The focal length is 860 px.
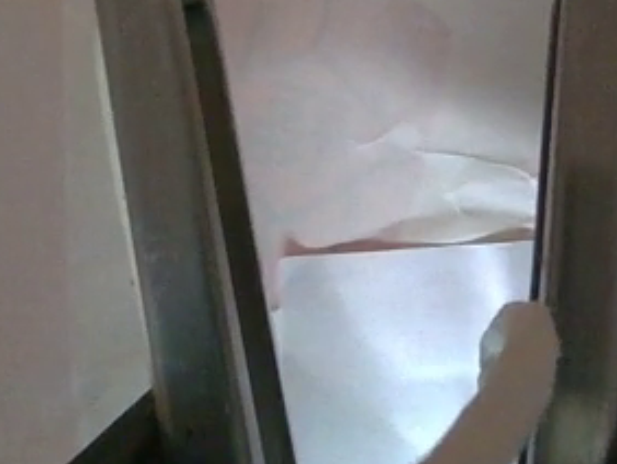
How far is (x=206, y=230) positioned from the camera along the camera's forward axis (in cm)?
8.2

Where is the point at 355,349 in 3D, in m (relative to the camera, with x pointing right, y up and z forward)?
(0.011, -0.026, 0.199)

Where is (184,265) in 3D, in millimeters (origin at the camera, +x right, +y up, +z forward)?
(-11, -3, 82)

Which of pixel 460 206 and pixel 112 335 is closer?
pixel 460 206

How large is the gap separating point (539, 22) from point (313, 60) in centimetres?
4.9

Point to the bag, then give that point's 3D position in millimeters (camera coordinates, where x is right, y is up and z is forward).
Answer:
[412, 33], at (22, 41, 174)

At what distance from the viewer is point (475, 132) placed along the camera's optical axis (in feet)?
0.572

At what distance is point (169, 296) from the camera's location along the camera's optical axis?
3.22 inches

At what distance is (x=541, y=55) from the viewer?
16.5cm

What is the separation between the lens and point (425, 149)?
7.08 inches

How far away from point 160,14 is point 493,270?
0.381ft

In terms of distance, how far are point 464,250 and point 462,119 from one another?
0.028m

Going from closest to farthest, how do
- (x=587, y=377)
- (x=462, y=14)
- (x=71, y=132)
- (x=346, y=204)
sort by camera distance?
(x=587, y=377) < (x=462, y=14) < (x=346, y=204) < (x=71, y=132)

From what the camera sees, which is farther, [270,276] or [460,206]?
[270,276]

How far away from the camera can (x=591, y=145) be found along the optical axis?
0.078 metres

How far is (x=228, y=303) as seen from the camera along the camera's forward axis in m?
0.083

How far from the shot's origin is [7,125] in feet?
0.731

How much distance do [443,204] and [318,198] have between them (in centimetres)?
2.9
